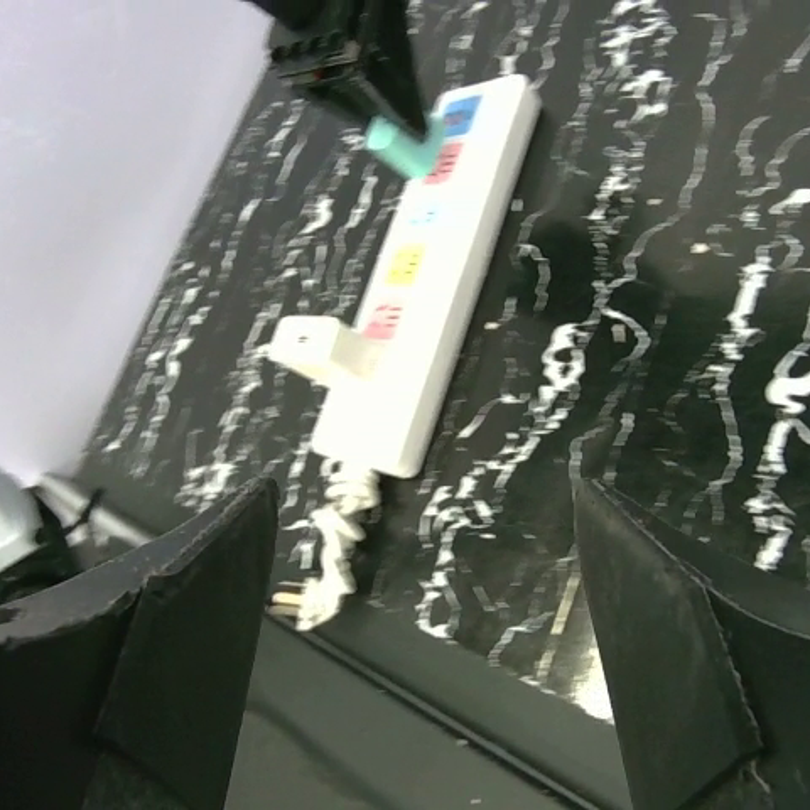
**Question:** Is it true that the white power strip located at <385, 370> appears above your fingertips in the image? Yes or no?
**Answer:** yes

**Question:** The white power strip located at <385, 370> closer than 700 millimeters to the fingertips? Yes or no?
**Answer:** yes

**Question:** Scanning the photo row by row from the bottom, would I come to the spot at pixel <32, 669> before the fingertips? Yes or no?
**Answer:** yes

